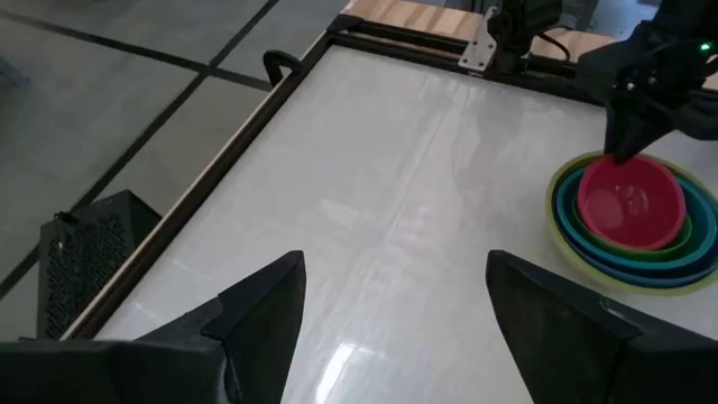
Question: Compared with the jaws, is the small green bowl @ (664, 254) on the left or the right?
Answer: Right

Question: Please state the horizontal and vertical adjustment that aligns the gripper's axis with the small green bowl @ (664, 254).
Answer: Right 0.305 metres; down 0.121 metres

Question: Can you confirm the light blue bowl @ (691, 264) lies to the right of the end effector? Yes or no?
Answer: Yes

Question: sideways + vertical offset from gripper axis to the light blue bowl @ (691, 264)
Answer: Right 0.324 metres; down 0.126 metres

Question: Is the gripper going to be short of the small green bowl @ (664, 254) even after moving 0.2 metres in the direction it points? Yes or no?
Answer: Yes

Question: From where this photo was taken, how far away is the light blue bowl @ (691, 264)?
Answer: 0.366 metres

